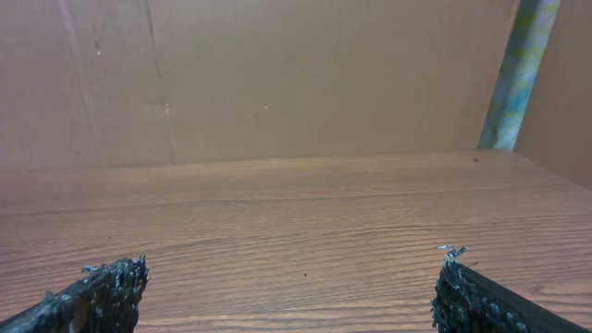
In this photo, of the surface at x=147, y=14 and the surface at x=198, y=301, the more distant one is the surface at x=147, y=14.
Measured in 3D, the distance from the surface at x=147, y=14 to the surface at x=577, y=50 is 29.3 inches.
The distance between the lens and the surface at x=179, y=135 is 23.8 inches.
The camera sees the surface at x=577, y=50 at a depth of 20.3 inches.
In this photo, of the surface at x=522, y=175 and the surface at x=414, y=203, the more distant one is the surface at x=522, y=175.
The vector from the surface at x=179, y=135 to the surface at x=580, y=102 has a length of 28.9 inches.
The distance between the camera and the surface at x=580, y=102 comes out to 20.3 inches.
